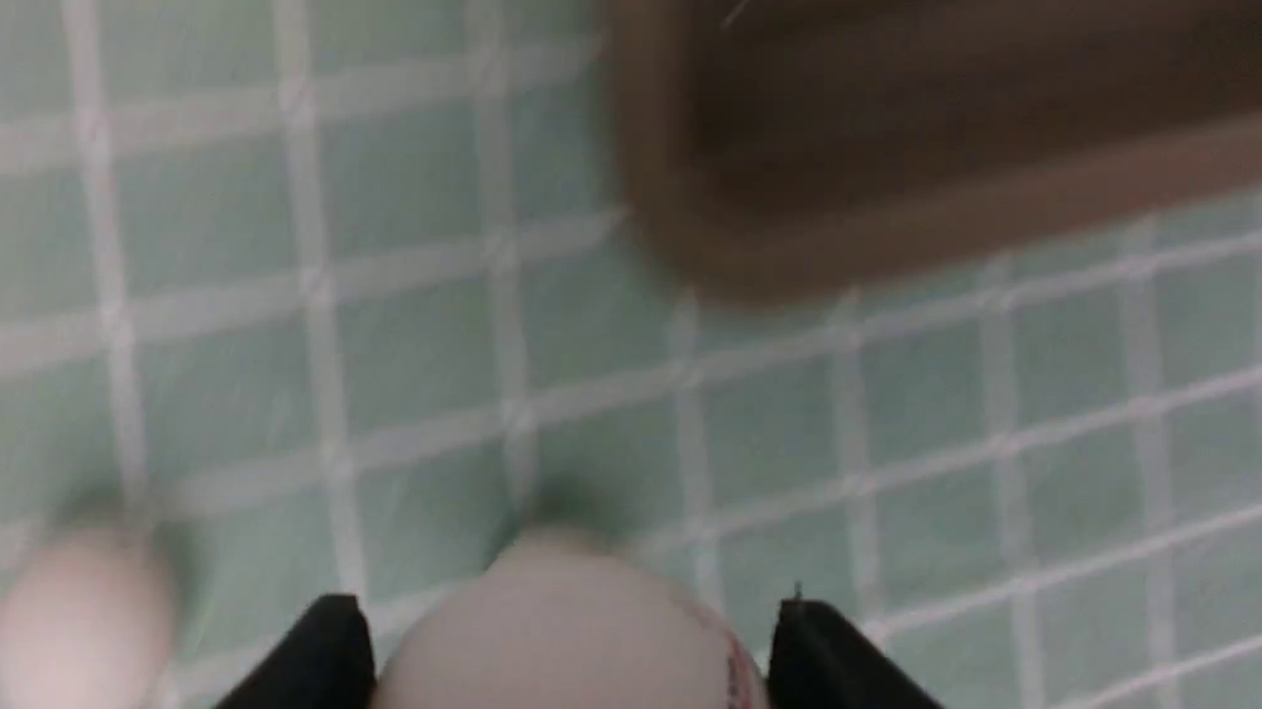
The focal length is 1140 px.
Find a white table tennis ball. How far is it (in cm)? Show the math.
Location: (82, 626)
Endpoints: (2, 601), (159, 674)
Apparent size = sqrt((159 - 2)**2 + (674 - 601)**2) = 173 px
Actual size ~ 3.7 cm
Depth = focal length * actual size / apparent size = 1140 * 3.7 / 173 = 24.4 cm
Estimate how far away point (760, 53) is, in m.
0.264
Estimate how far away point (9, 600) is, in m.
0.245
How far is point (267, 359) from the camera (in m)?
0.257
